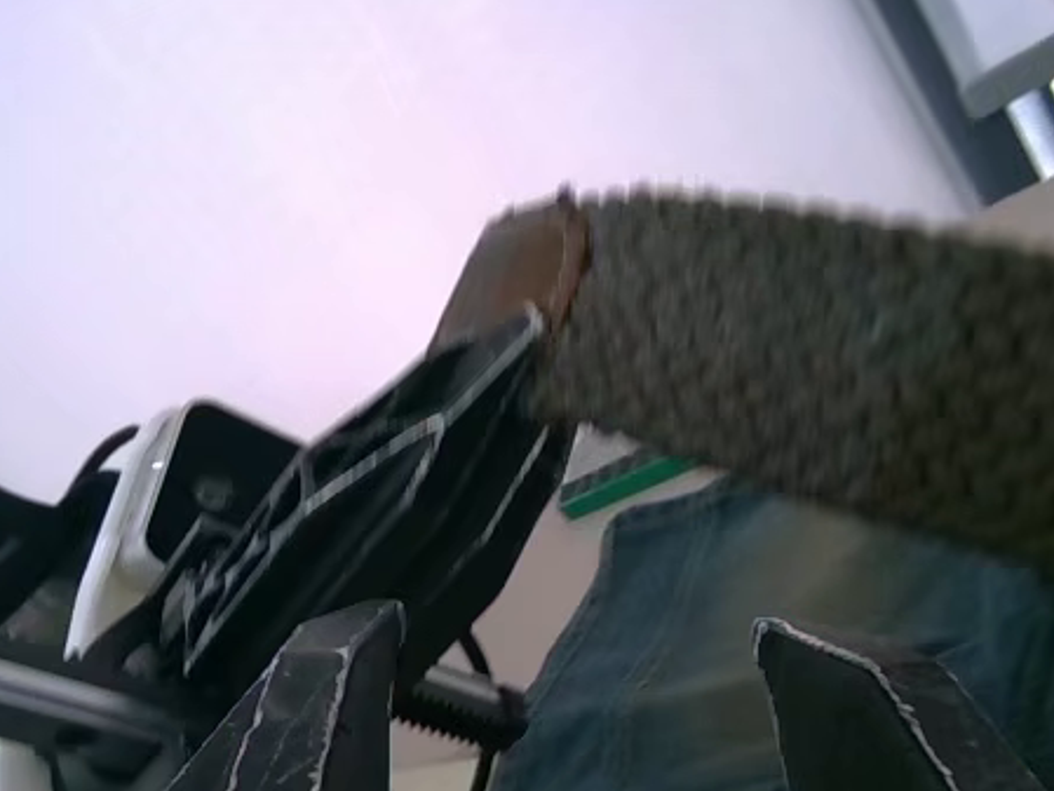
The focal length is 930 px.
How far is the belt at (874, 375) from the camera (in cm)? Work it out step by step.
Actual size ≈ 2.9 cm
Edge pixels: (846, 511), (906, 224)
Size in the image = √((906 - 846)² + (511 - 224)²) = 293 px
Distance = focal length × actual size / size in the image = 930 × 2.9 / 293 = 9.2 cm
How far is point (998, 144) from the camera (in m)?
0.686
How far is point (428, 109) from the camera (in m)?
0.865
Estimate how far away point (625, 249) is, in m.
0.111
